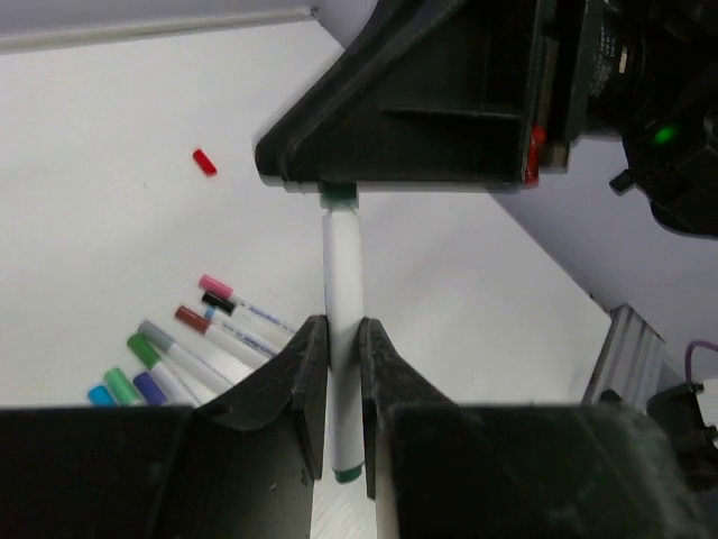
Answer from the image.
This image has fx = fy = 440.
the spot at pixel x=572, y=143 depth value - 5.9in
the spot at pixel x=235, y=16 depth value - 24.7in
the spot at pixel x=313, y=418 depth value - 3.8in
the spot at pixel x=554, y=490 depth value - 1.2in
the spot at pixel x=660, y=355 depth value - 26.9in
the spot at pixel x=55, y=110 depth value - 16.4in
